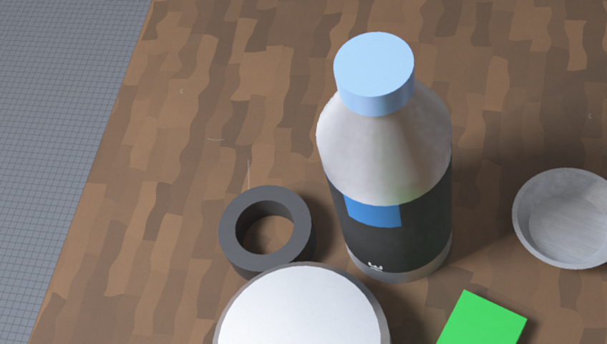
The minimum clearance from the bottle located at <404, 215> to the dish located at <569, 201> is 3.0 centimeters.
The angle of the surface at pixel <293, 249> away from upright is 90°.
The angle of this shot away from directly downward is 31°.
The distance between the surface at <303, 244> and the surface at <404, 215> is 8.2 centimeters.
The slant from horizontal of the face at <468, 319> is 0°.
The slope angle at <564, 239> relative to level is 0°.
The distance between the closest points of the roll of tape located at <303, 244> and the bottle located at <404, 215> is 1.6 centimeters.
